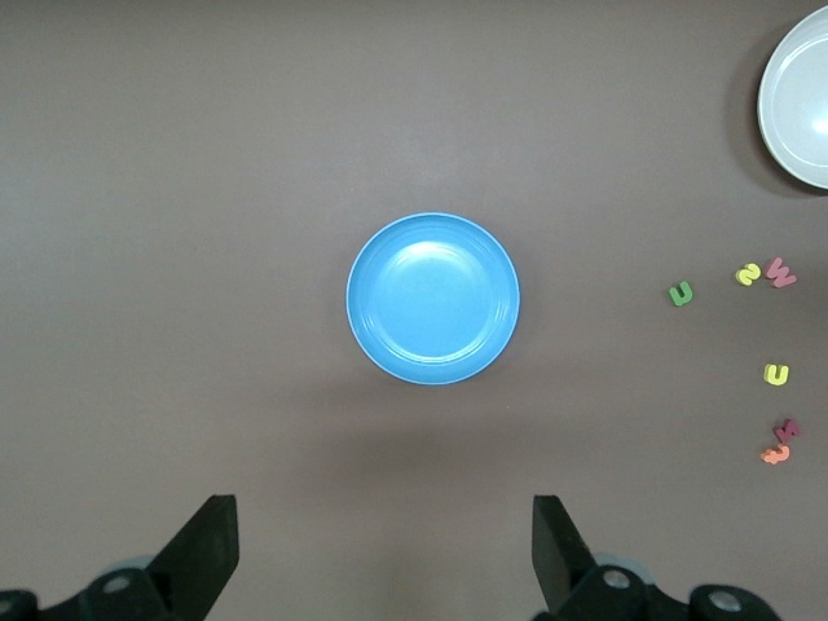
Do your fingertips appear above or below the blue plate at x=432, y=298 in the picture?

The fingertips appear below the blue plate at x=432, y=298 in the picture.

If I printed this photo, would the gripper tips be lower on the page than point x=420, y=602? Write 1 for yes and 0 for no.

0.

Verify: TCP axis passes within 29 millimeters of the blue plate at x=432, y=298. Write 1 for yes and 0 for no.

0

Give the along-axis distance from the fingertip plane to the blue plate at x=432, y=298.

Depth-wise, along the approach, the blue plate at x=432, y=298 lies in front of the fingers by 0.433 meters.

